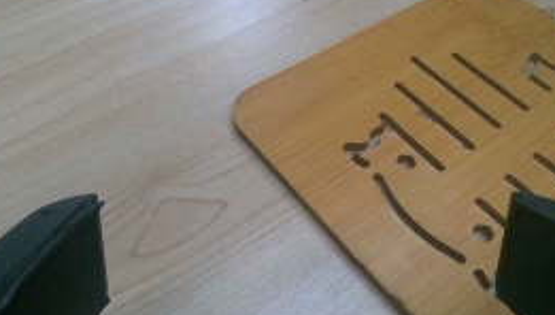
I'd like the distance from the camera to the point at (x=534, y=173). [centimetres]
Approximately 15.2 cm.
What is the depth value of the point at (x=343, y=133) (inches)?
About 6.1 in from the camera.
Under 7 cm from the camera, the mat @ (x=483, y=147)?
no
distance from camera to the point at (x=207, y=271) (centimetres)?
12.7 cm, roughly.
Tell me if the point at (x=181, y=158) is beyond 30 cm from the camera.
no
